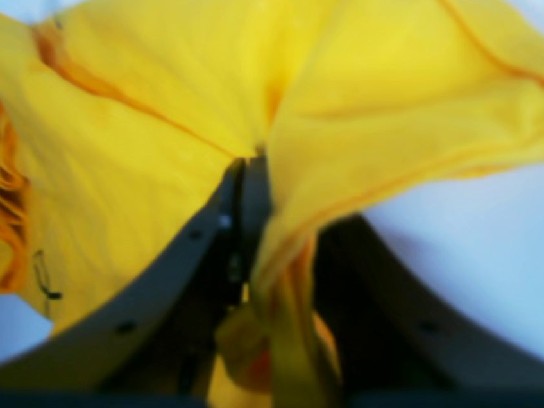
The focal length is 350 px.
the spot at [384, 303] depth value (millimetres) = 64
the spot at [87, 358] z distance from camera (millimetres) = 52
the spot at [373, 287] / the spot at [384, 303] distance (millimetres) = 5
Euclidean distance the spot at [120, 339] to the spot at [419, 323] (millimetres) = 50
